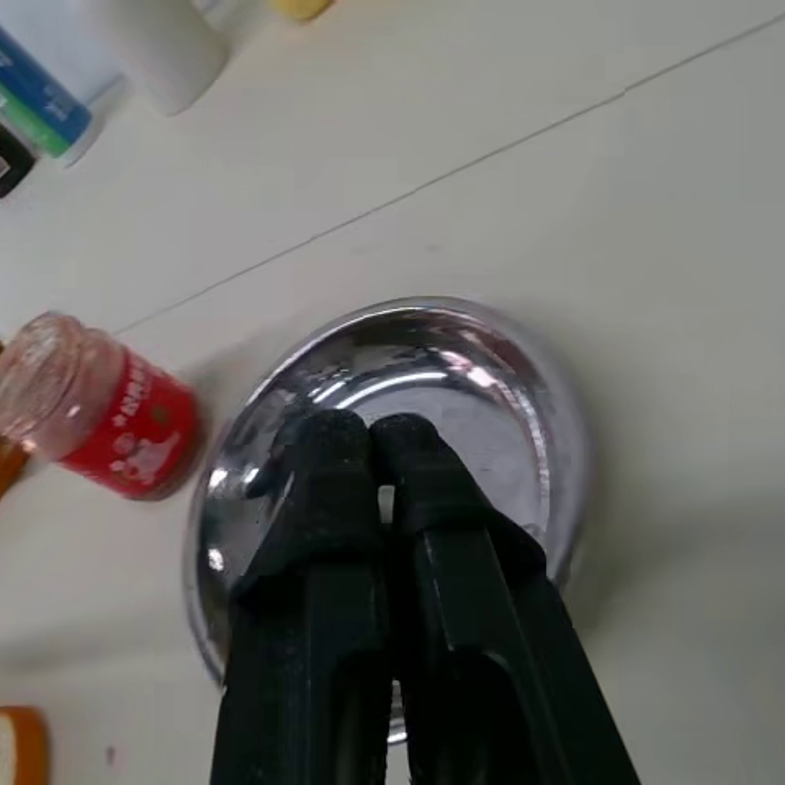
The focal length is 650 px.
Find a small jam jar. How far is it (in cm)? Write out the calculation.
Location: (69, 393)
Edge pixels: (67, 467), (123, 345)
Apparent size = sqrt((123 - 67)**2 + (467 - 345)**2) = 134 px
True size ~ 5.5 cm
Depth = focal length * true size / apparent size = 650 * 5.5 / 134 = 26.7 cm
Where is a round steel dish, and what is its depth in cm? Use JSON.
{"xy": [439, 358], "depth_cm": 21.5}
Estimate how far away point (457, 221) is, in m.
0.266
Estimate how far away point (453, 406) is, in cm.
21.0
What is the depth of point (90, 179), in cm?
57.0
